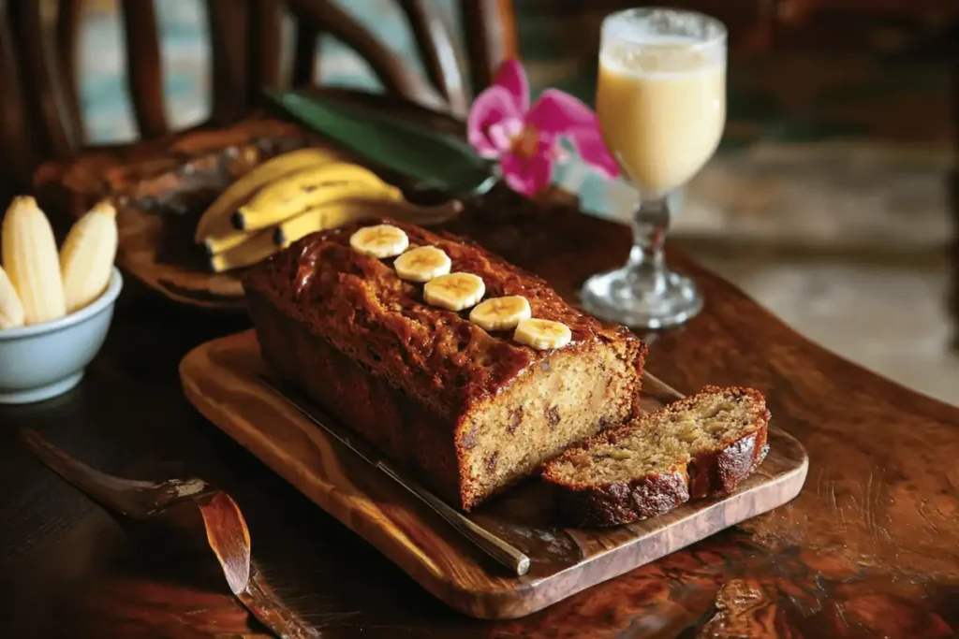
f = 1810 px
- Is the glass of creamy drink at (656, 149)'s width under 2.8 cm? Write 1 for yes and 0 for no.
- 0
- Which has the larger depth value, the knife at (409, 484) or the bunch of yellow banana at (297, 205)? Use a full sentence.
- Comparing how far the knife at (409, 484) and the bunch of yellow banana at (297, 205) are from the camera, the farther is the bunch of yellow banana.
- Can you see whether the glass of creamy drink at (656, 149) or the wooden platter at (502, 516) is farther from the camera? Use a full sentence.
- From the camera's viewpoint, the farther of the glass of creamy drink at (656, 149) and the wooden platter at (502, 516) is the glass of creamy drink.
